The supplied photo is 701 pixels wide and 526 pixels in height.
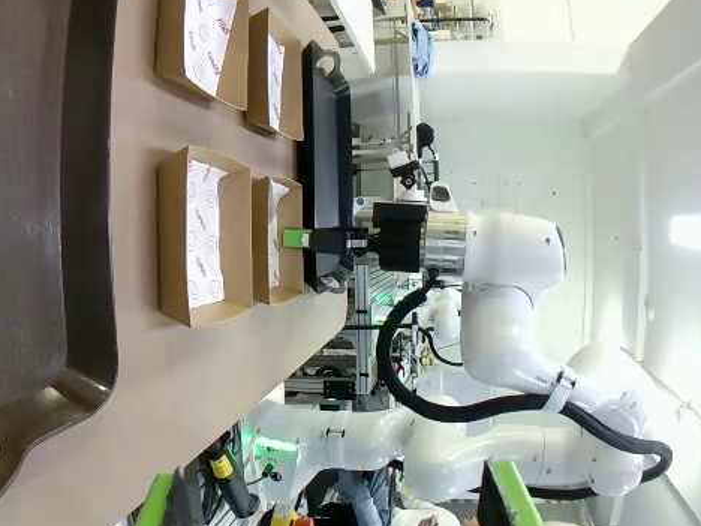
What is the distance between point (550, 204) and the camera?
15.666 feet

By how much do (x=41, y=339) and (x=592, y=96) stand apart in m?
4.855

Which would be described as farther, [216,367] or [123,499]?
[216,367]

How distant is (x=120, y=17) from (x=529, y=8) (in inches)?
191.39

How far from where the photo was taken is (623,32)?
13.087 feet

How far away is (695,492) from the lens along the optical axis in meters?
2.540

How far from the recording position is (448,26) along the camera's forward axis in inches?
181.63

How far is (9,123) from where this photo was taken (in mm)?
246

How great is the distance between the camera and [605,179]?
14.543ft

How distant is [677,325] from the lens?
10.122ft

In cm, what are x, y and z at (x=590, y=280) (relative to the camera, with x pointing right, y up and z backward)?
(223.8, -14.1, -471.5)

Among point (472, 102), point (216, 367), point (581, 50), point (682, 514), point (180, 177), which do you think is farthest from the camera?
point (472, 102)

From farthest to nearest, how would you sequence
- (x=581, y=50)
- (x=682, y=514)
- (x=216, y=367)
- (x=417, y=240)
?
(x=581, y=50)
(x=682, y=514)
(x=417, y=240)
(x=216, y=367)

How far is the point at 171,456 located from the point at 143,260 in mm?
168

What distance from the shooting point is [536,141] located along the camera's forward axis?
186.91 inches

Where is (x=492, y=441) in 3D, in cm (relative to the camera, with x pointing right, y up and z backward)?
(24.4, -30.0, -86.9)

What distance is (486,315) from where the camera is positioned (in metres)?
0.632

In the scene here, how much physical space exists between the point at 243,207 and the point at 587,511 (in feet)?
16.133

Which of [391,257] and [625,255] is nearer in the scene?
[391,257]

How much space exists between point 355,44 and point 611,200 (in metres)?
3.711

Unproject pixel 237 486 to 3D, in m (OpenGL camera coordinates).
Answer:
(-0.184, -0.363, -0.821)

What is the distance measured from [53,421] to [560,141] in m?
5.061

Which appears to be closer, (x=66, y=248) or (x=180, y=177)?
(x=66, y=248)
